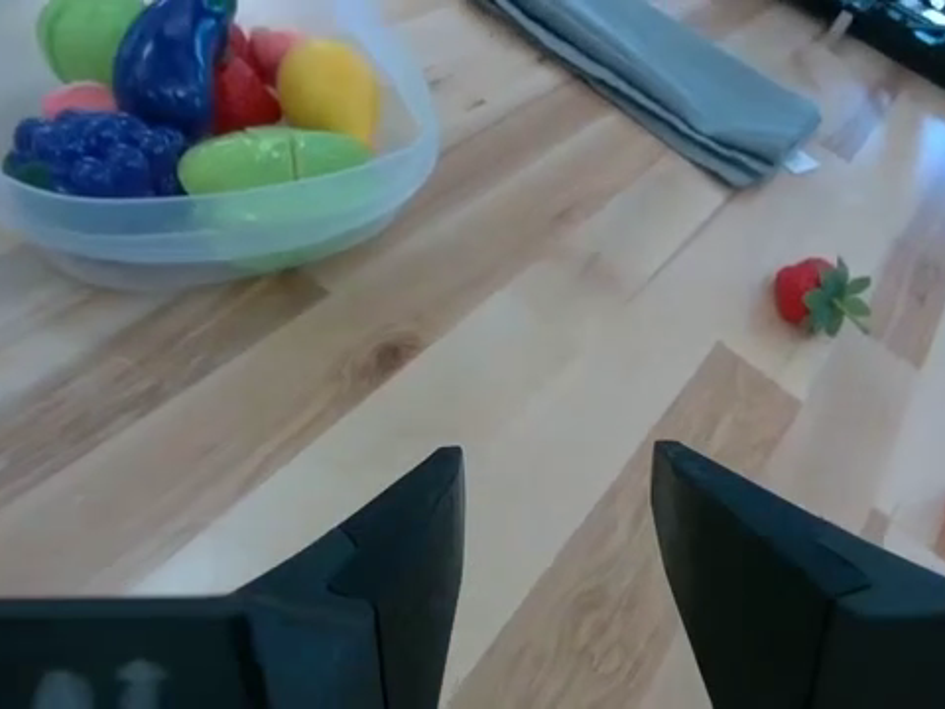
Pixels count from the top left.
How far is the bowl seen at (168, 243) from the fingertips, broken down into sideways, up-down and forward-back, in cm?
Left 11.3cm / up 2.2cm / forward 10.1cm.
